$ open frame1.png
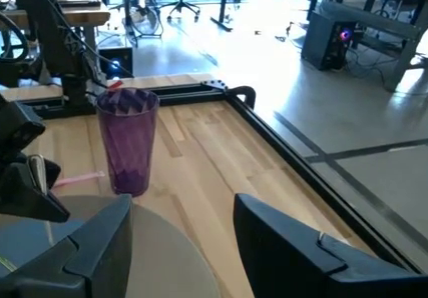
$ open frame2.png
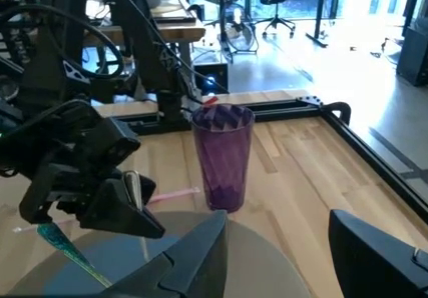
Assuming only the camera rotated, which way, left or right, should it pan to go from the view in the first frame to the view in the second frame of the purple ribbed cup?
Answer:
Left
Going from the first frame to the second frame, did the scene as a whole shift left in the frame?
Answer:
No
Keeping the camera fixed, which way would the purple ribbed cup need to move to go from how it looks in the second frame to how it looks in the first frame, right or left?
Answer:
Left
